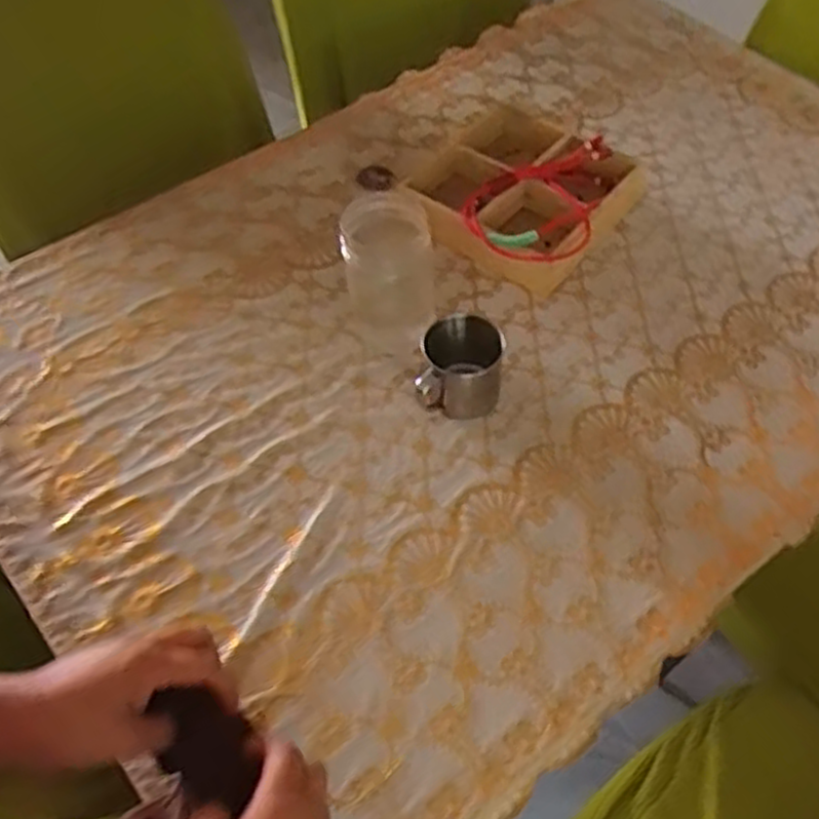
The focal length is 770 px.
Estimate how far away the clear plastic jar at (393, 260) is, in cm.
74.1
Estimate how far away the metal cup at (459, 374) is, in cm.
71.7
